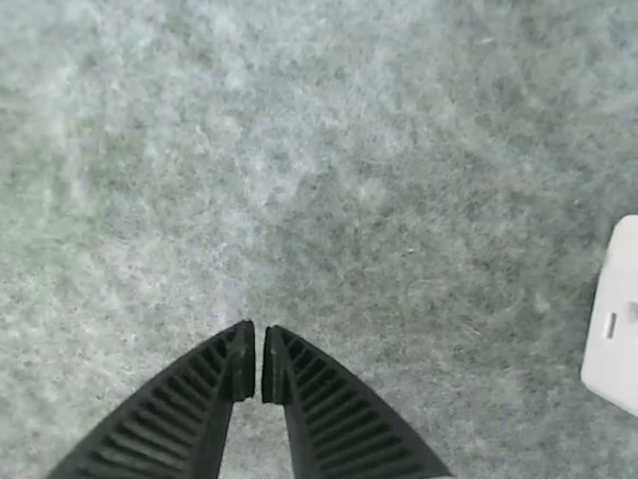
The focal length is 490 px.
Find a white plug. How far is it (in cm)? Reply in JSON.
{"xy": [609, 368], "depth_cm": 13.1}
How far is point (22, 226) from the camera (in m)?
0.139
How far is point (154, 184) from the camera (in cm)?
13.7
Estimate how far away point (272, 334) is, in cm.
12.4
